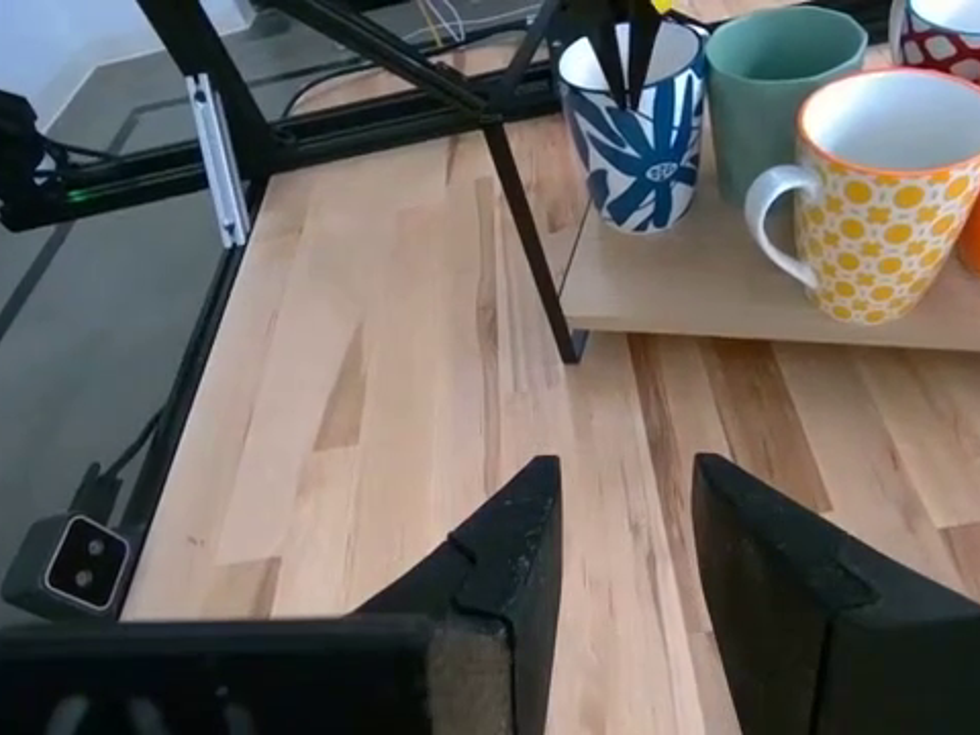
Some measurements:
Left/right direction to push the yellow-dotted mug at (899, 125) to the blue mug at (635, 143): left.
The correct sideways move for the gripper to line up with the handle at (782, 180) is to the right.
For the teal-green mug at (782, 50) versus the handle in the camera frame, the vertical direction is up.
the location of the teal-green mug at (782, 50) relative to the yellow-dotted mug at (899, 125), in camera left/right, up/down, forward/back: 2.8 cm left, 7.9 cm up and 8.8 cm forward
